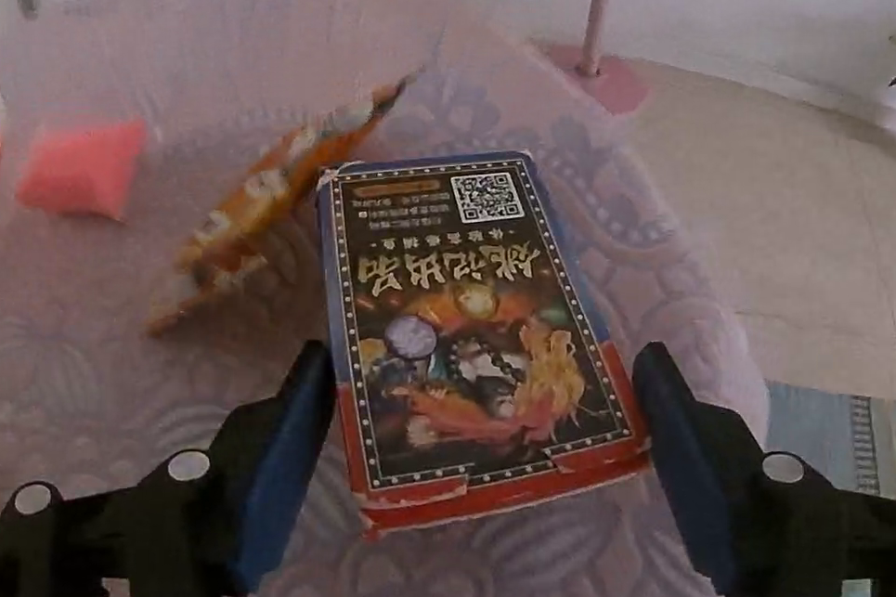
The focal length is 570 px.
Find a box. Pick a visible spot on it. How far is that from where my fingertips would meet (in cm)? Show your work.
Where the fingertips would meet: pixel (495, 374), depth ~ 12.9 cm
Box: pixel (463, 317), depth ~ 12.0 cm
Forward = object depth - fingertip depth = 12.0 - 12.9 = -0.9 cm
Right of the fingertips ~ -0.7 cm
Down from the fingertips ~ -1.5 cm
Straight-line distance = sqrt(forward**2 + right**2 + down**2) = sqrt((-0.9)**2 + (-0.7)**2 + (-1.5)**2) = 1.9 cm
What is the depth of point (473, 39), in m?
0.280
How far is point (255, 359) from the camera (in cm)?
15.9
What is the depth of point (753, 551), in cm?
6.1
